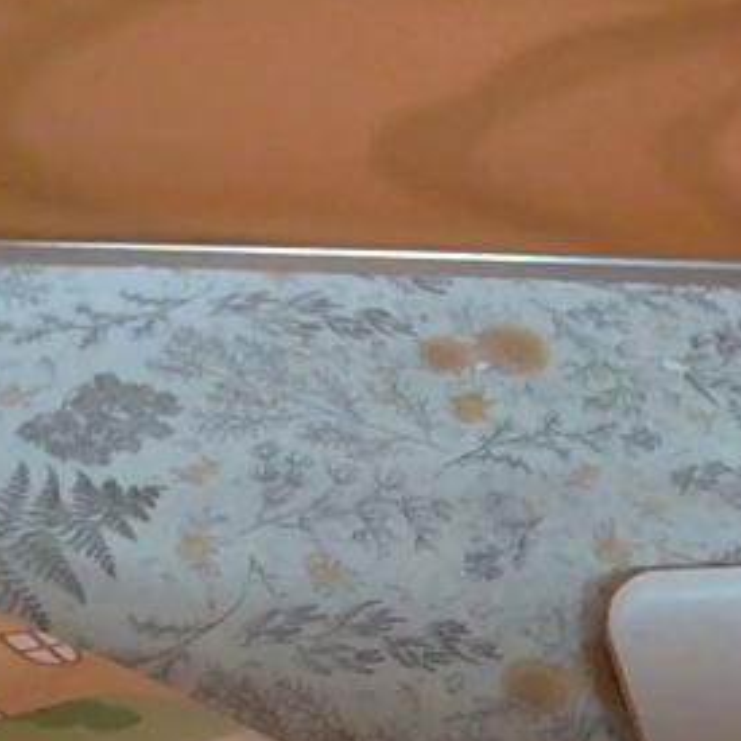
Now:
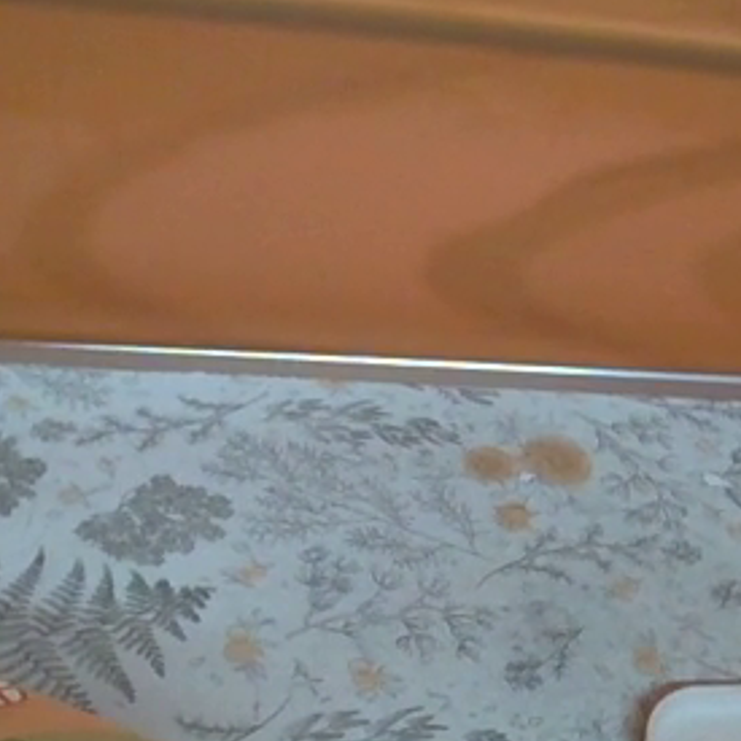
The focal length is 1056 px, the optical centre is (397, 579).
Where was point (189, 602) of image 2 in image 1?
[139, 501]
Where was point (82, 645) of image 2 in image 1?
[29, 548]
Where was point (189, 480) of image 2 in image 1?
[134, 378]
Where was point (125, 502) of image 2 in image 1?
[67, 402]
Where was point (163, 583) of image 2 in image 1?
[110, 483]
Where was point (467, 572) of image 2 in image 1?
[423, 464]
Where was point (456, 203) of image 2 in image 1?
[402, 79]
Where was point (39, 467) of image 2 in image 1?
out of view
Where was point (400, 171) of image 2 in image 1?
[341, 44]
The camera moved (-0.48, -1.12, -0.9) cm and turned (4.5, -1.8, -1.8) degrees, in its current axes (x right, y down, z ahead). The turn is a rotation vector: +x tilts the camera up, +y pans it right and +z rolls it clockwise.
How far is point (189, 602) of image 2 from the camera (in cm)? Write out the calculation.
In image 1: (139, 501)
Lens distortion: small
Without the rotation = (139, 501) rotated by (-4.5, 1.8, 1.8) degrees = (176, 577)
Shift in y = 577 − 602 = -25 px
Pixels from centre = 577 − 579 = -2 px
Depth = (focal length × move down − pixels from centre × move ahead) / shift = (1056 × (-1.12) − (-2) × (-0.9)) / (-25) = (-1182.72 − 1.8) / (-25) = -1184.52 / (-25) = 47.4 cm
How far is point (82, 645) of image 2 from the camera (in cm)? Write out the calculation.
In image 1: (29, 548)
Lens distortion: small
Without the rotation = (29, 548) rotated by (-4.5, 1.8, 1.8) degrees = (66, 620)
Shift in y = 620 − 645 = -25 px
Pixels from centre = 620 − 579 = 41 px
Depth = (focal length × move down − pixels from centre × move ahead) / shift = (1056 × (-1.12) − 41 × (-0.9)) / (-25) = (-1182.72 − (-36.9)) / (-25) = -1145.82 / (-25) = 45.8 cm
